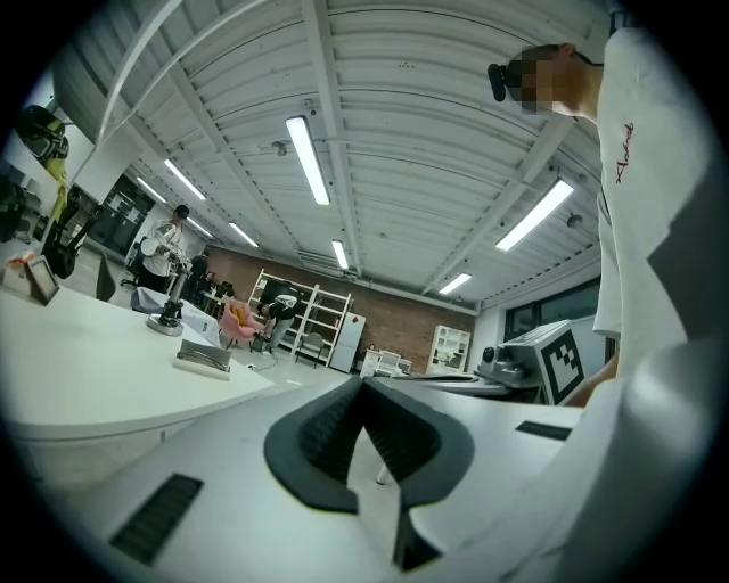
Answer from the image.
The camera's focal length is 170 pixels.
depth from camera for the surface at (283,370)
A. 1.86 m
B. 2.69 m

B

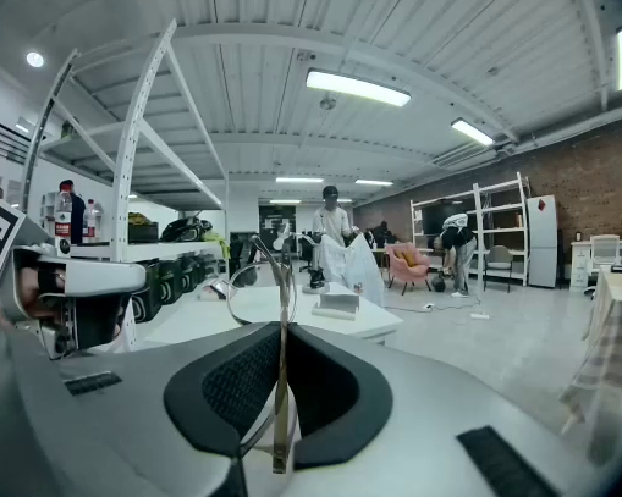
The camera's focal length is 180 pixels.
depth from camera for the surface at (197,138)
A. 0.68 m
B. 3.09 m
C. 1.12 m
D. 1.86 m

C

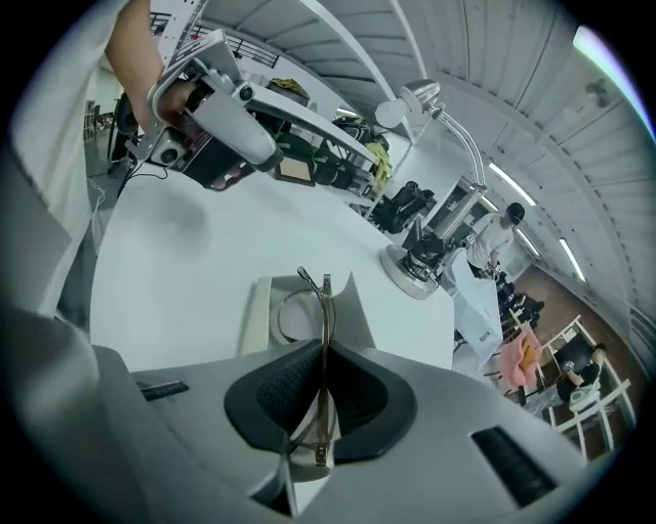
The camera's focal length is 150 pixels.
depth from camera for the surface at (394,188)
A. 4.33 m
B. 6.58 m

A

